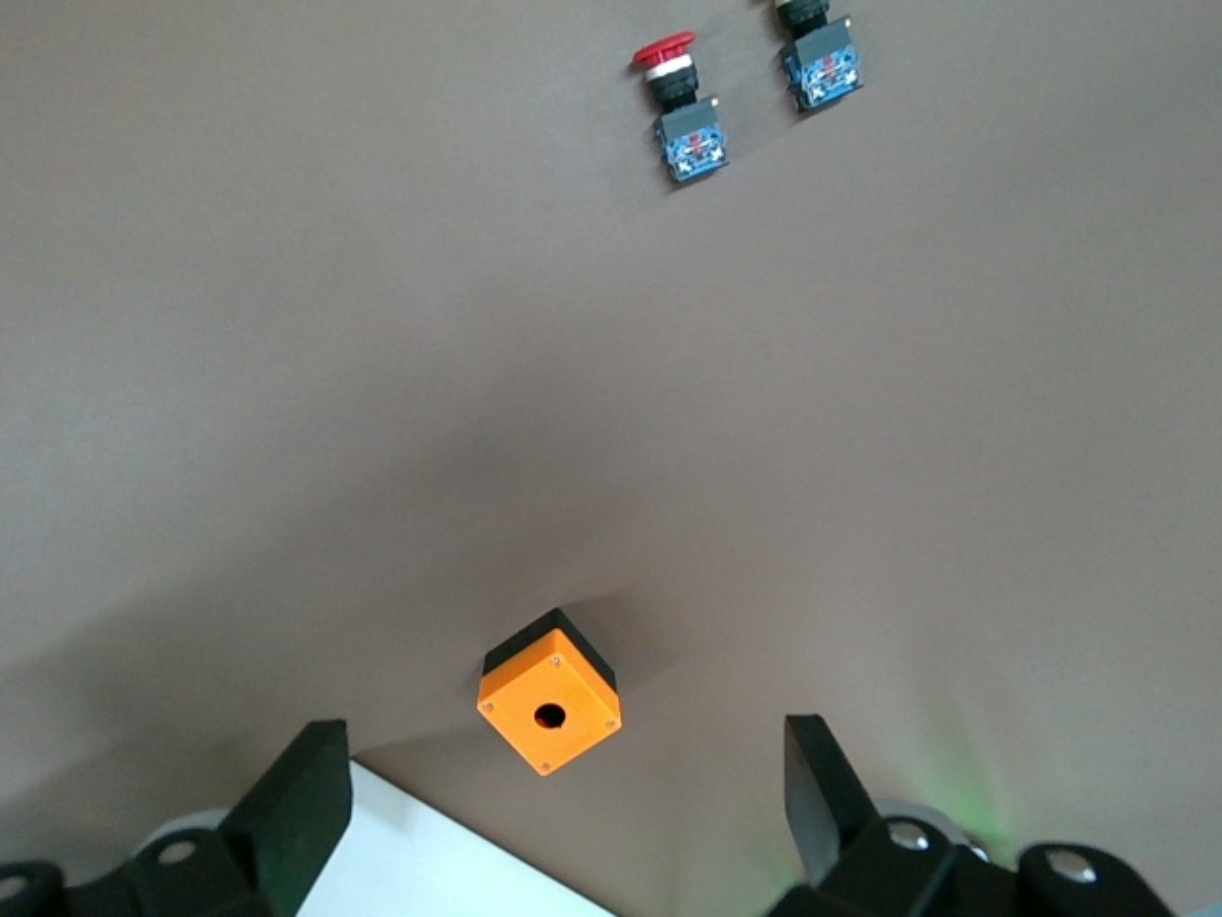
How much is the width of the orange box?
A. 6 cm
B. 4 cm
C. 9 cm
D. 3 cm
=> C
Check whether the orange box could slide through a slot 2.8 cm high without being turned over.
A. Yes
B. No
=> B
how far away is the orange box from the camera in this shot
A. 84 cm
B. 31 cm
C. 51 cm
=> C
